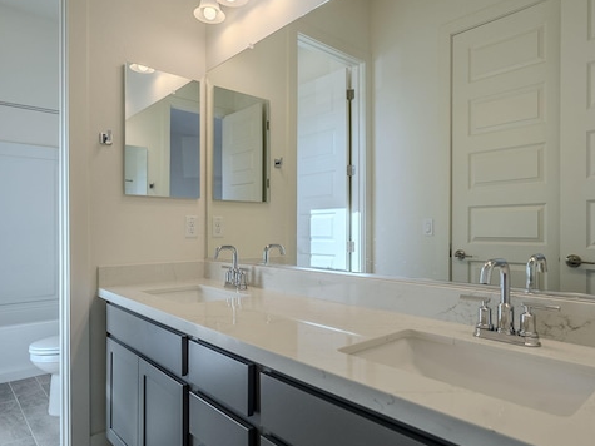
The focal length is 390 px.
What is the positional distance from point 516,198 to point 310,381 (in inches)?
30.0

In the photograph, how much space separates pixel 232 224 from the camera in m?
2.11

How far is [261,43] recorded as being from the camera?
75.9 inches

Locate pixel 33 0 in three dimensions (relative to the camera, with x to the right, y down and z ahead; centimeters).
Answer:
(-199, -167, 303)

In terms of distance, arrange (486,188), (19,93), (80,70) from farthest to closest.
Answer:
1. (19,93)
2. (80,70)
3. (486,188)

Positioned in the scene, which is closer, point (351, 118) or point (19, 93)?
point (351, 118)

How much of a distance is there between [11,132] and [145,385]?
9.19 ft

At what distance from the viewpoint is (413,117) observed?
4.32ft

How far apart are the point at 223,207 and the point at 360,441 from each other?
1.62m

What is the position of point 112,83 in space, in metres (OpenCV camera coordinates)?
(-0.88, -0.66, 1.90)

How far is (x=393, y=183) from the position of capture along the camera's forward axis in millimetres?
1360

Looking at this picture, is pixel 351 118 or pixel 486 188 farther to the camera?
pixel 351 118

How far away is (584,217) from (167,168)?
1798 mm

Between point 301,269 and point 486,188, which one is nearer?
point 486,188

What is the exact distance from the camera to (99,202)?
1.85 metres

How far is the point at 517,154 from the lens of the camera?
3.52ft

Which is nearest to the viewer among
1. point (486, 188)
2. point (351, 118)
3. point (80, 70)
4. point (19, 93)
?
point (486, 188)

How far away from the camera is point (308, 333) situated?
101cm

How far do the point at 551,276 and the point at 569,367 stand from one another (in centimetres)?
29

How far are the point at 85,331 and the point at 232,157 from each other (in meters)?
1.10

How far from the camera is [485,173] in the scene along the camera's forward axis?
1.14m

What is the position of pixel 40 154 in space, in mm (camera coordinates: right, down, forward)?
(-2162, -574, 3367)

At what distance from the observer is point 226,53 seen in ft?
6.91
